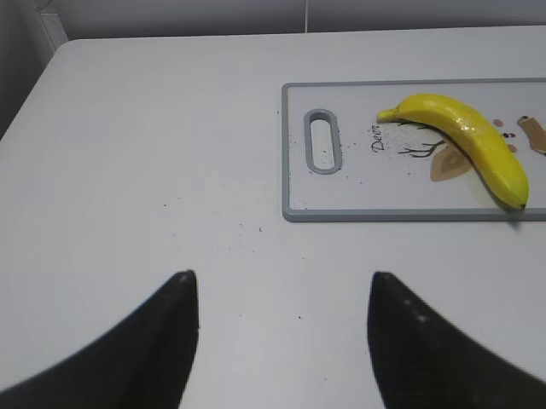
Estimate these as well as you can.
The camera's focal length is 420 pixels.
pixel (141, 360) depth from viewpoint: 0.091 m.
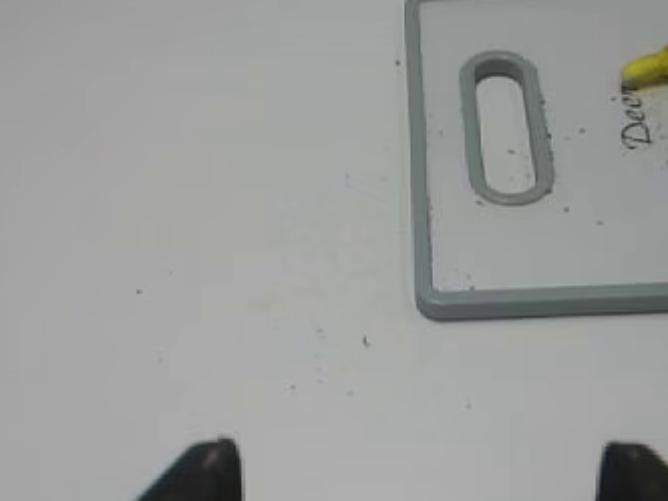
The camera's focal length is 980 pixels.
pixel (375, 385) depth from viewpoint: 0.396 m.
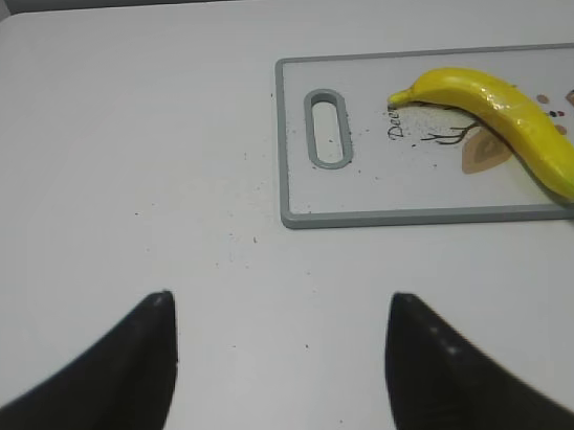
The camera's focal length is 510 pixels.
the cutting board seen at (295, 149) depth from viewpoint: 0.467 m.
